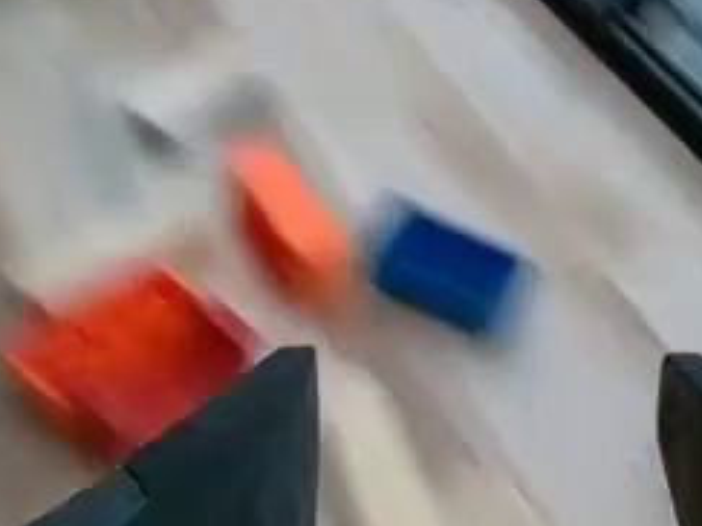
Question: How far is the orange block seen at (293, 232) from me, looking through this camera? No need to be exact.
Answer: 0.36 metres.

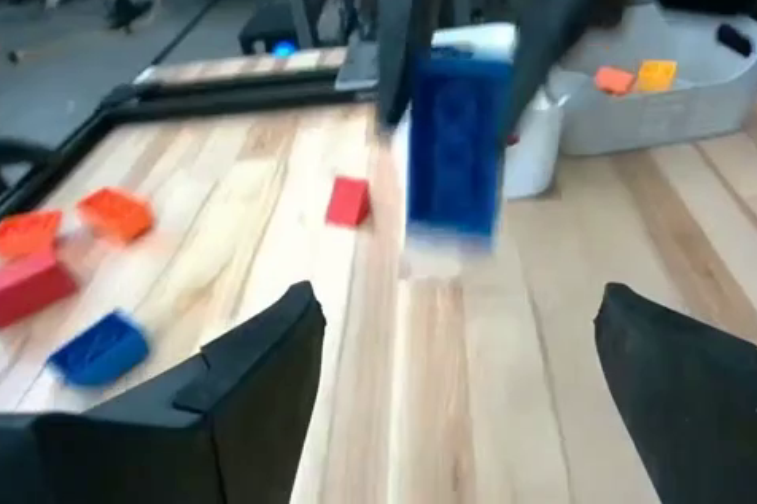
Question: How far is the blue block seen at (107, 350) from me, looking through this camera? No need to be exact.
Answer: 0.31 metres.

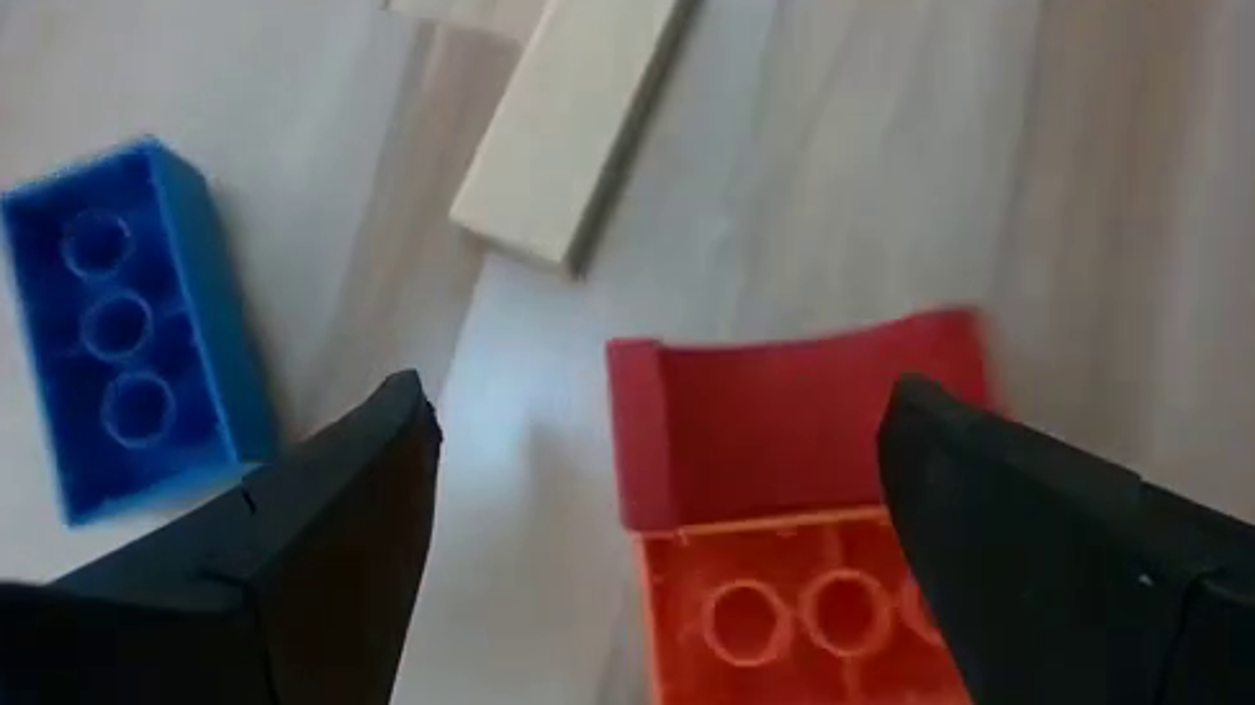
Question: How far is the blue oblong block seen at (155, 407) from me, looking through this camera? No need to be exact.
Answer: 0.15 metres.

